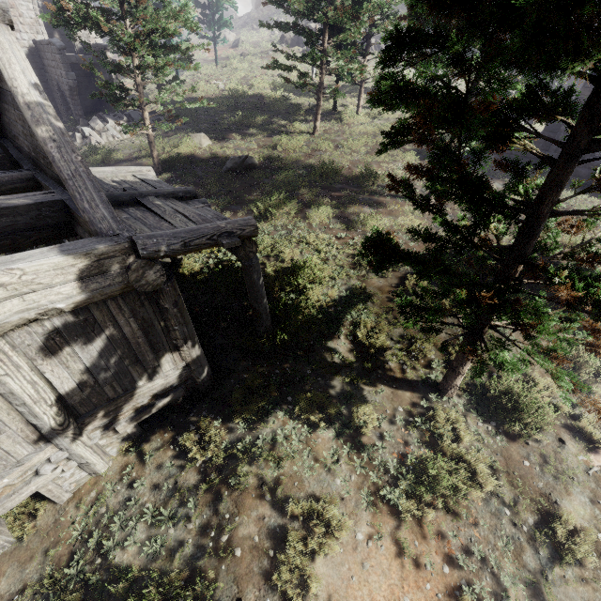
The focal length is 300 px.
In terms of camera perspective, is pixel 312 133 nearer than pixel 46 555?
No

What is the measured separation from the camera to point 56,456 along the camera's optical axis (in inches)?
203

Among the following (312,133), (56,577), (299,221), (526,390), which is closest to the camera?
(56,577)

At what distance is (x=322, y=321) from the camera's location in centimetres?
859

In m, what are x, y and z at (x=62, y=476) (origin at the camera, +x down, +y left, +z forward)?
(3.21, 4.34, 5.47)

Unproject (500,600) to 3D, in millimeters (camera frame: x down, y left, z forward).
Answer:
(4848, -3224, 4855)

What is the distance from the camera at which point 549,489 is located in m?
5.91

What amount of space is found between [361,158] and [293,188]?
19.6 ft

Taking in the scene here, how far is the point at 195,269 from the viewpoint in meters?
10.3

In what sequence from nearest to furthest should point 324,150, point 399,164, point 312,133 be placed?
1. point 399,164
2. point 324,150
3. point 312,133

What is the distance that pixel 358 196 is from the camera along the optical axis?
14.4 metres

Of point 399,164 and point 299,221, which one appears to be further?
point 399,164

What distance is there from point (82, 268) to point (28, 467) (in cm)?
353

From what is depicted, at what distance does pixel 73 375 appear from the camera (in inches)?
191

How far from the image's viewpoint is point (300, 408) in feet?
22.2

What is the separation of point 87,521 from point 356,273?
901 cm

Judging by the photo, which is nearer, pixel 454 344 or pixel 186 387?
pixel 186 387

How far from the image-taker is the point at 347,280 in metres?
10.1

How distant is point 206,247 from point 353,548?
581 centimetres

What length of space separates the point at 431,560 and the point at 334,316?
5.59 m

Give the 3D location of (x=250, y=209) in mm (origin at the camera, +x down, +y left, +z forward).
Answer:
(-4040, 2240, 13398)

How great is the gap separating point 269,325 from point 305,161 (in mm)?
12789

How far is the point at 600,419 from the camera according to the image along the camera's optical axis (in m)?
4.44
